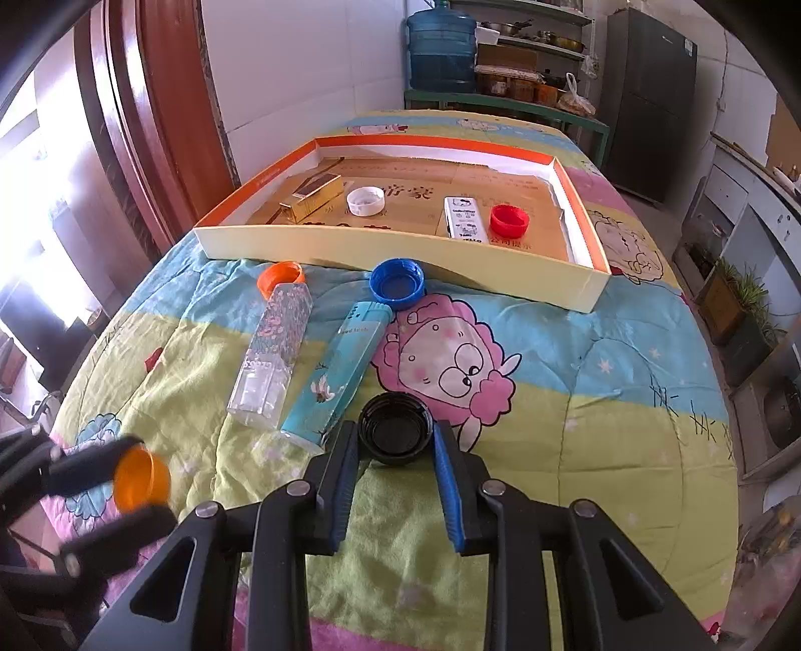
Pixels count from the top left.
Input: Which one is closer to the lens, the blue cap at x=396, y=281 or the red cap at x=507, y=220, in this image?
Output: blue cap
Input: How far off is the cartoon quilt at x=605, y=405 from whoever took this picture? Give it in inches. A rough figure will do. Number only.
Output: 5
